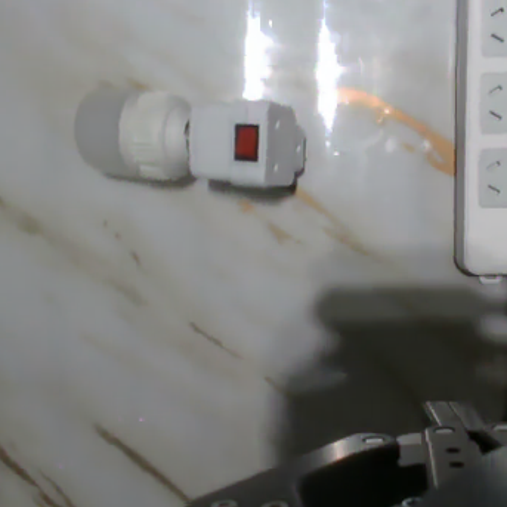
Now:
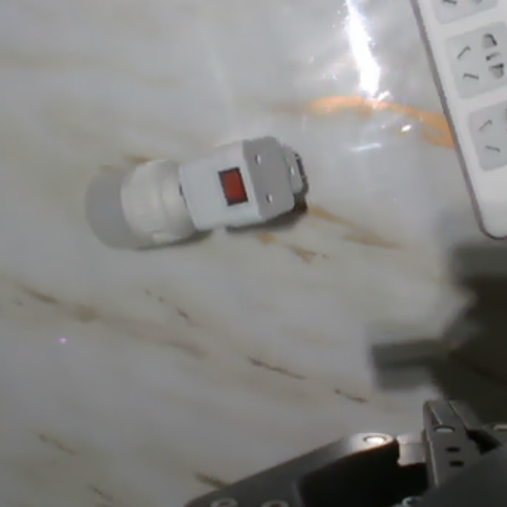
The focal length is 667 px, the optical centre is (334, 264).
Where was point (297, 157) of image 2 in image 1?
[304, 136]
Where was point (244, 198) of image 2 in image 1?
[254, 158]
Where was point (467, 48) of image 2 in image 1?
[499, 87]
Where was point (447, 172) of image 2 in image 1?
[439, 197]
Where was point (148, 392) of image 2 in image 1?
[72, 326]
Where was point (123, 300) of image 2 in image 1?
[76, 224]
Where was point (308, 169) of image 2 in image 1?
[309, 152]
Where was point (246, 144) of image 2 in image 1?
[271, 105]
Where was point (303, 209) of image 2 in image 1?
[293, 189]
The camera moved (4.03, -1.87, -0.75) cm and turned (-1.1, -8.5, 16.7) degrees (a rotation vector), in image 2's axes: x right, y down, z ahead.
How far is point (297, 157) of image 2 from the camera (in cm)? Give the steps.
Match in image 1: (304, 136)
Lens distortion: small
Corrected for the turn = (304, 136) rotated by (1.1, 8.5, -16.7) degrees = (364, 123)
Parallax in x = 364 - 297 = 67 px
Pixels from centre = 364 - 334 = 30 px
Depth = (focal length * move right - pixels from centre * move ahead) / parallax = (667 * 4.03 - 30 * (-0.75)) / 67 = (2688.01 - (-22.5)) / 67 = 2710.51 / 67 = 40.5 cm
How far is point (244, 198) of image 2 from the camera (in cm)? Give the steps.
Match in image 1: (254, 158)
Lens distortion: small
Corrected for the turn = (254, 158) rotated by (1.1, 8.5, -16.7) degrees = (323, 159)
Parallax in x = 323 - 244 = 79 px
Pixels from centre = 323 - 334 = -11 px
Depth = (focal length * move right - pixels from centre * move ahead) / parallax = (667 * 4.03 - (-11) * (-0.75)) / 79 = (2688.01 - 8.25) / 79 = 2679.76 / 79 = 33.9 cm
